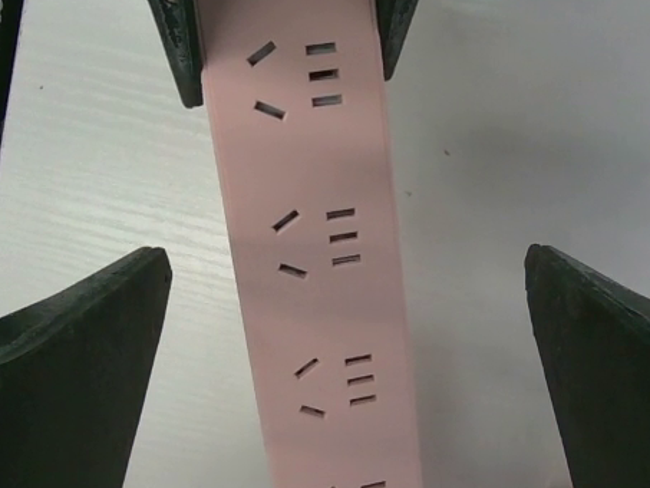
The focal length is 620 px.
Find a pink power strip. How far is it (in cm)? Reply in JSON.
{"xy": [291, 78], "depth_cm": 14.9}
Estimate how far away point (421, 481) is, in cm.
17.9
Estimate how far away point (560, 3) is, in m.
0.225
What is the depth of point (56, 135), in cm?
24.1
